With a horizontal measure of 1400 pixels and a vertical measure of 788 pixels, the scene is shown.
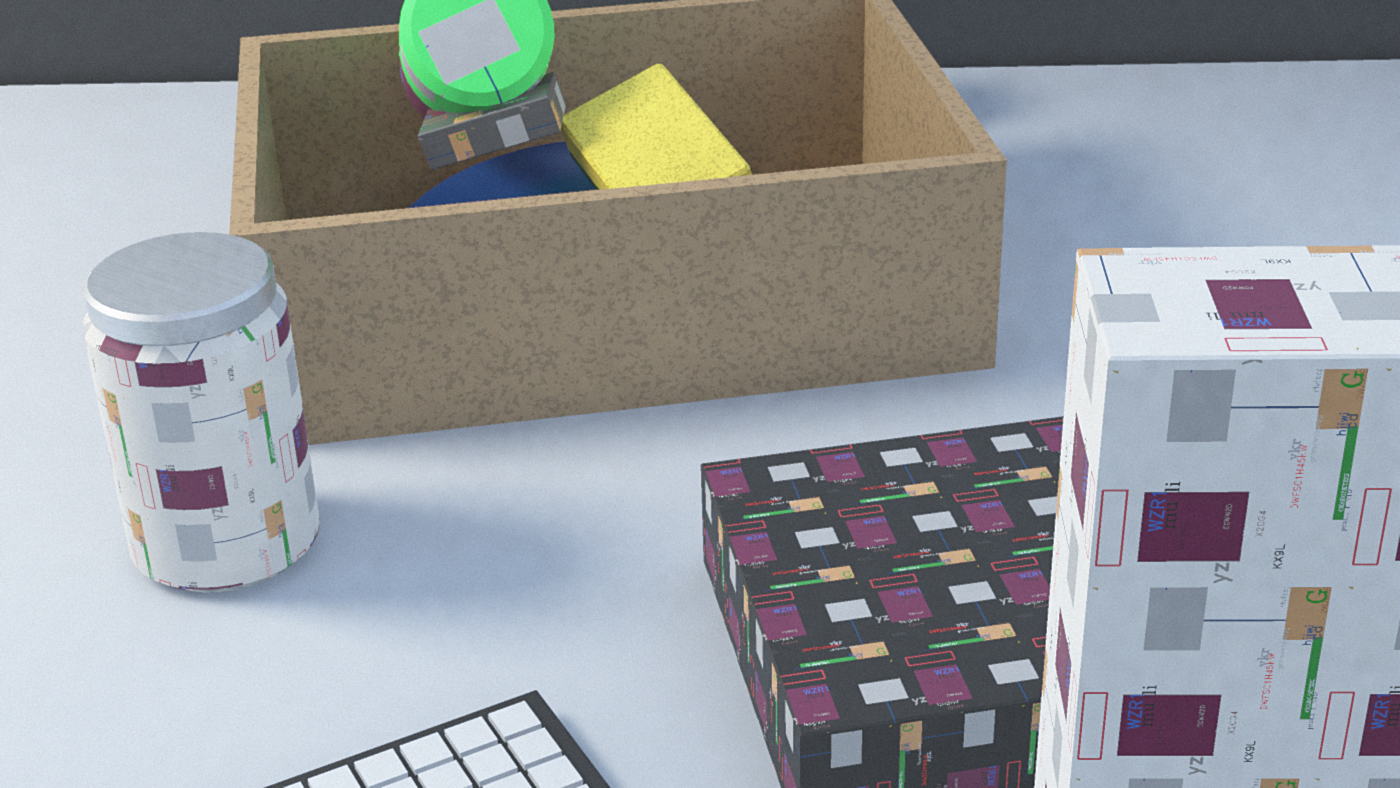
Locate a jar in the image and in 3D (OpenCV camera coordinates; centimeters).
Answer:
(201, 410), at (-21.2, 0.7, 86.6)

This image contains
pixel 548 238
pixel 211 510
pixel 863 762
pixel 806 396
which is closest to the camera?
pixel 863 762

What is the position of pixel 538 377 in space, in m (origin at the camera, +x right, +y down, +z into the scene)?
(-0.082, -0.008, 1.028)

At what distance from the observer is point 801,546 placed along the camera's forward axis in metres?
0.85

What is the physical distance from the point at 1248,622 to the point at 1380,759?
6.2 cm

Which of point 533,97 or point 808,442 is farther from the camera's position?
point 533,97

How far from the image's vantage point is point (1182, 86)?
54.56 inches

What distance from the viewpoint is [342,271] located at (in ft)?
3.21

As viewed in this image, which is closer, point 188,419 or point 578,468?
point 188,419

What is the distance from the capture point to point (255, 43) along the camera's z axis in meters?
1.17

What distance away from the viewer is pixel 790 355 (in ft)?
3.43

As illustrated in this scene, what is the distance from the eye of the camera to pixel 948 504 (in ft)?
2.85

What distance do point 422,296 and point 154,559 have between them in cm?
18.3

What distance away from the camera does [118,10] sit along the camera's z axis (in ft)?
4.66

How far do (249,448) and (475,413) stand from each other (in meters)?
0.17

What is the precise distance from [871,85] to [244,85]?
1.218 feet

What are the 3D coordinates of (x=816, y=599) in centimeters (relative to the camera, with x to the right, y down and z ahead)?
(4.7, 8.2, 81.4)

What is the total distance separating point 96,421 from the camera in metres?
1.05
